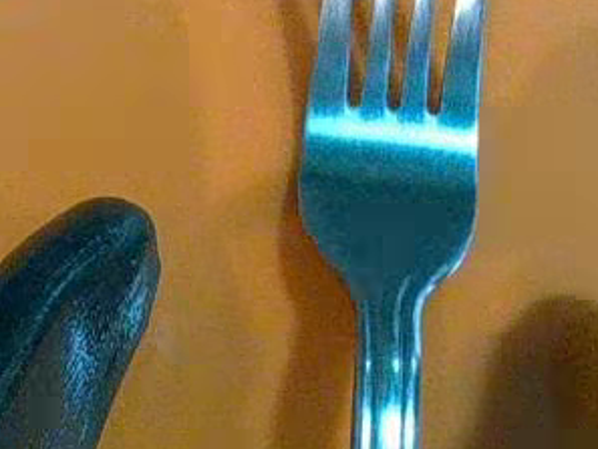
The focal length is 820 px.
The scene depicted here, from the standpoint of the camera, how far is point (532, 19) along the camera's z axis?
12.0 cm

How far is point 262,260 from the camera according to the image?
11.3 cm

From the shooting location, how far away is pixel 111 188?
0.12 meters

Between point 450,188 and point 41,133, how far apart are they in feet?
0.19

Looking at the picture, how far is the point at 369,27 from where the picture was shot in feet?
0.39

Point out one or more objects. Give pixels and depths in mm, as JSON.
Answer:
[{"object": "fork", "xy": [387, 204], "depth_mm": 107}]

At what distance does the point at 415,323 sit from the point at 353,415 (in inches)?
0.53

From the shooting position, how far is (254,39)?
0.12 m

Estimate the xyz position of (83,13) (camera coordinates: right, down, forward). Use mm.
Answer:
(-32, -32, 124)

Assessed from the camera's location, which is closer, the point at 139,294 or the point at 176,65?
the point at 139,294

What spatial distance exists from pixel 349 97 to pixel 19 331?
6.0 centimetres

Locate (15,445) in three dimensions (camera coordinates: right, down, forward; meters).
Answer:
(-0.023, 0.018, 0.069)

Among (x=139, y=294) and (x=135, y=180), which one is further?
(x=135, y=180)

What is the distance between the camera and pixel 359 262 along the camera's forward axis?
4.05 inches

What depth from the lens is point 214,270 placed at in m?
0.11

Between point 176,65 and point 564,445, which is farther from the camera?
point 176,65

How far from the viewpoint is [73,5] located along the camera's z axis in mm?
125

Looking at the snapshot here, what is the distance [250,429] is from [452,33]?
6.1 cm
